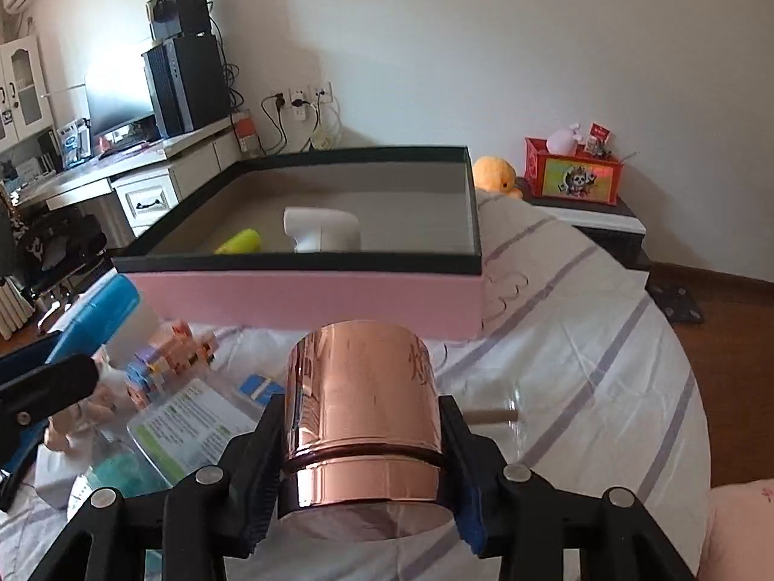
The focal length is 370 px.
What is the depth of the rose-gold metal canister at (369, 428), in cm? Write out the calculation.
Physical span ≈ 3.9 cm
Edges: (284, 436), (439, 423)
Span in the image = √((439 - 284)² + (436 - 423)²) = 156 px
Distance = focal length · physical span / span in the image = 370 · 3.9 / 156 = 9.2 cm
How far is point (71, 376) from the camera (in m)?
0.105
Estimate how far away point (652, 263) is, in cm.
128.7
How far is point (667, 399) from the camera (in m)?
0.154
